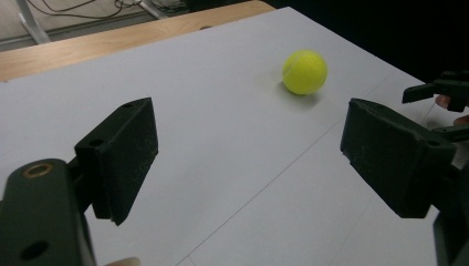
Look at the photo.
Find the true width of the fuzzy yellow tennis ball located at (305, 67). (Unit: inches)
2.4 inches
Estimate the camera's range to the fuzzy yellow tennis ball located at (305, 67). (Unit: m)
0.337 meters
